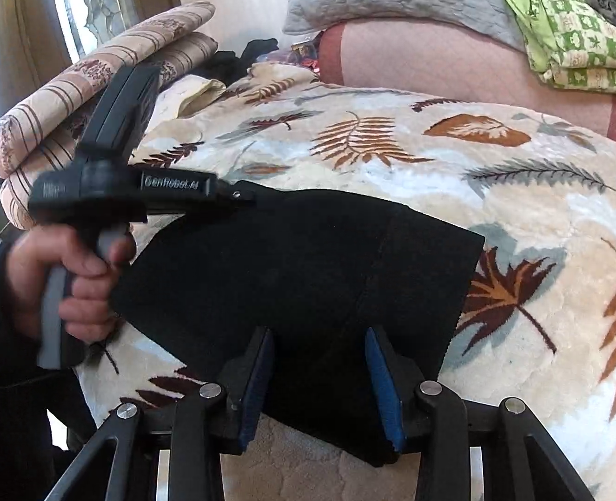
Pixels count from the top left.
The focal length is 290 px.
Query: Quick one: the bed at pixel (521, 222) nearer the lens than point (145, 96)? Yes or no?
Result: no
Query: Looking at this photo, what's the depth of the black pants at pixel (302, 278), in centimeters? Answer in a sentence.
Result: The distance between the lens and the black pants at pixel (302, 278) is 14.2 centimeters.
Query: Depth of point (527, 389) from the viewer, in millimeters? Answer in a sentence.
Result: From the lens, point (527, 389) is about 102 millimeters away.
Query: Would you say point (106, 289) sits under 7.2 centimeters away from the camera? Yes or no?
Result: no
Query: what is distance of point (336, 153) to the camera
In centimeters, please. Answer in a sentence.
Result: The camera is separated from point (336, 153) by 30.9 centimeters.
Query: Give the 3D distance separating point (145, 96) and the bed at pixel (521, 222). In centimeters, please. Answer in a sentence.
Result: Taking depth into account, point (145, 96) and the bed at pixel (521, 222) are 29.5 centimeters apart.
